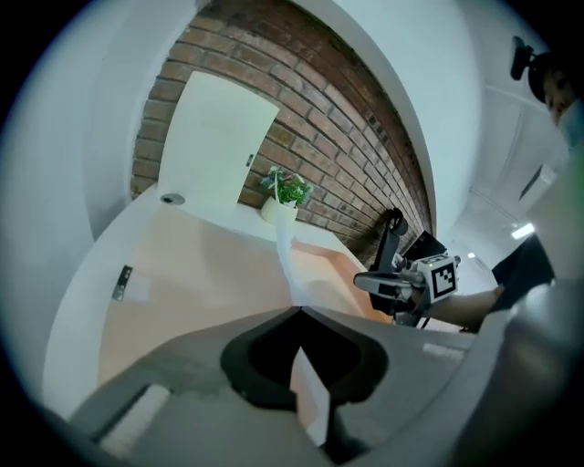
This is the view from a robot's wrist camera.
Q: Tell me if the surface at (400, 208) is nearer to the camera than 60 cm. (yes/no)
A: no
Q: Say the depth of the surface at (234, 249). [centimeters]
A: roughly 28.0 cm
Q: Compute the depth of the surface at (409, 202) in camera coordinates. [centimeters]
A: roughly 94.6 cm
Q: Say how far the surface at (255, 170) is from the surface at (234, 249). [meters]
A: roughly 0.290 m
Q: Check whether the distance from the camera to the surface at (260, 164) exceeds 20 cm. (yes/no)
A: yes
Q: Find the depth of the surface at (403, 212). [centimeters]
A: roughly 100.9 cm
